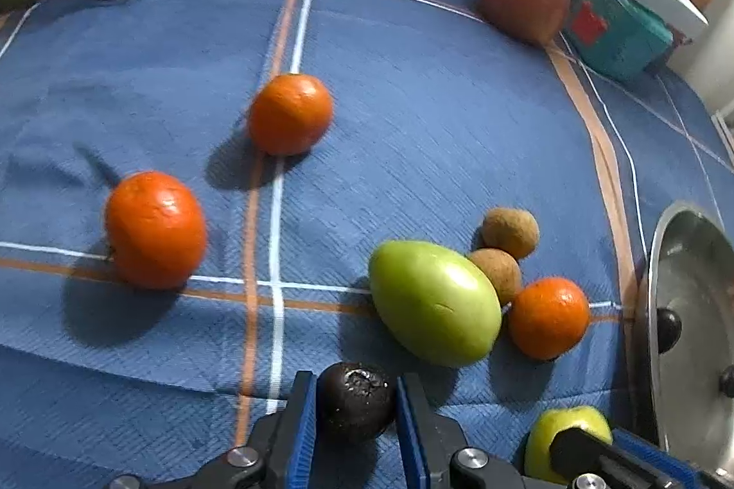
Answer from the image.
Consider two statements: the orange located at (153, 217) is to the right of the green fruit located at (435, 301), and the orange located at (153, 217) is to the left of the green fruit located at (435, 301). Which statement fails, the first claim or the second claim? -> the first claim
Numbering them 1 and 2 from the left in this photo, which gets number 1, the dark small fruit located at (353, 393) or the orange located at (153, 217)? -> the orange
